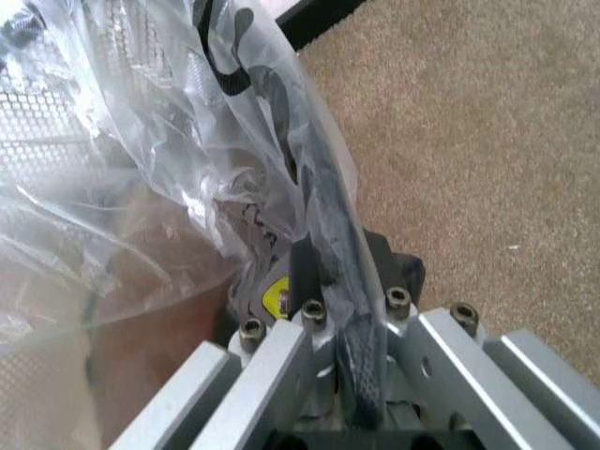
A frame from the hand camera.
**Question:** What distance is the spot at (x=574, y=285) from the camera at?
**Answer:** Roughly 26.8 centimetres from the viewpoint.

**Question:** Can you tell how far the spot at (x=586, y=271) is from the camera?
**Answer:** Maybe 26.7 centimetres.

**Question:** dist the spot at (x=584, y=74) to the spot at (x=586, y=271)?
**Answer:** Close to 14.8 centimetres.

**Question:** Tell me the distance between the camera and the spot at (x=584, y=74).
**Answer:** It's 29.7 centimetres away.

**Question:** Determine the distance from the spot at (x=450, y=214) to the spot at (x=503, y=184).
**Answer:** Estimated: 5.5 centimetres.

